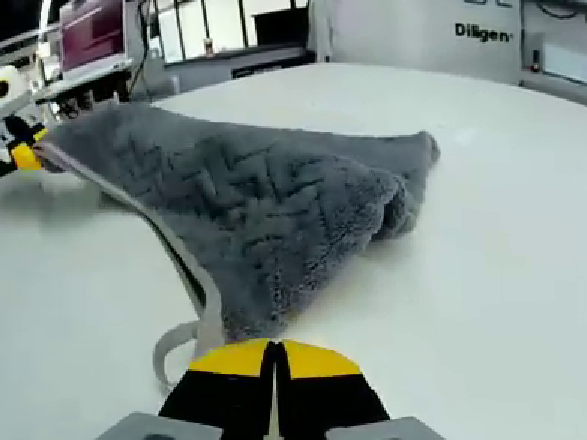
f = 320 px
Prompt: How far does the camera sit from the surface at (48, 69)? Tell me briefly.
Response: Approximately 4.29 meters.

Prompt: In this picture, how far from the camera is the surface at (63, 213)? Answer in a sentence.
Response: Its depth is about 0.28 meters.

Prompt: How far away from the viewer does the surface at (51, 147) sit? Answer in a sentence.
Response: The depth is 0.25 meters.

Prompt: Find the distance between the surface at (404, 11) and the camera. Answer in a sentence.
Response: The surface at (404, 11) sits about 2.09 meters away.

Prompt: Would you say the surface at (33, 36) lies more than 2 meters from where the camera is? (Y/N)
Response: Y

Prompt: Need to know how much deeper the surface at (224, 18) is than the surface at (322, 304). Answer in a sentence.
Response: The gap is 4.06 meters.

Prompt: Find the real distance, not the image one, between the surface at (51, 147) and the surface at (404, 11). Tell me briefly.
Response: Approximately 2.73 meters.

Prompt: Please compute the straight-line distance between the surface at (224, 18) and the surface at (63, 213). Answer in a sentence.
Response: I'd say 5.15 meters.

